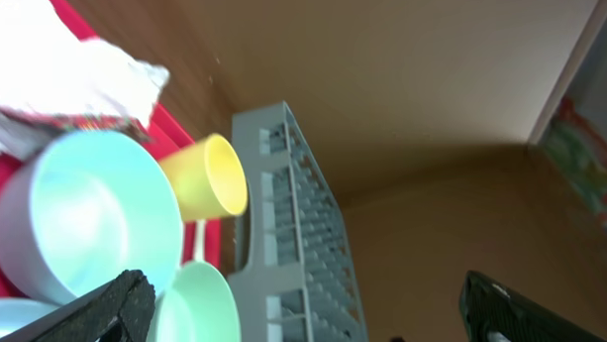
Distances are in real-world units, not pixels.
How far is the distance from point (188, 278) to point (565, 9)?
0.85m

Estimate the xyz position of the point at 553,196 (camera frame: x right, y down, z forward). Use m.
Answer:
(0.721, 0.074, 0.911)

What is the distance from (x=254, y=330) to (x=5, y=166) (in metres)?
0.28

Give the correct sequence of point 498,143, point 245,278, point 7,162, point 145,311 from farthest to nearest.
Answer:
point 498,143
point 245,278
point 7,162
point 145,311

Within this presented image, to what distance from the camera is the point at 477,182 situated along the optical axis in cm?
101.0

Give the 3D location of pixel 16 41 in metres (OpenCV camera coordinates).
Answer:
(-0.180, -0.082, 0.202)

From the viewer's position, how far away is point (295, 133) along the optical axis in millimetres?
663

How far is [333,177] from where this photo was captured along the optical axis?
101.2 centimetres

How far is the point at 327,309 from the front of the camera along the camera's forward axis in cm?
54.0

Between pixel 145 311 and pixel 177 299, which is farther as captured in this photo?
pixel 177 299

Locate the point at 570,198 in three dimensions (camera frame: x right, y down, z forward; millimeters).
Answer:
(755, 78, 890)

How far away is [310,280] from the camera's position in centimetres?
43.9

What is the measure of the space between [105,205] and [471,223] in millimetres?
967

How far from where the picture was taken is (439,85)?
2.524 ft

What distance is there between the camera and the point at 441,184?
3.443ft

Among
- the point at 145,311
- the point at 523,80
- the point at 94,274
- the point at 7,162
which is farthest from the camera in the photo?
the point at 523,80

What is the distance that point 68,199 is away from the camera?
226 millimetres

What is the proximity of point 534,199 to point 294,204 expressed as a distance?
0.84 meters

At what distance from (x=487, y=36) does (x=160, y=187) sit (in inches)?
28.33

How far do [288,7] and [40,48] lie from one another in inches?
17.30

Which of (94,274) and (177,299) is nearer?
(94,274)

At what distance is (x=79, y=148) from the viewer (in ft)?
0.67

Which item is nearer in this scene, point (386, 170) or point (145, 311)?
point (145, 311)
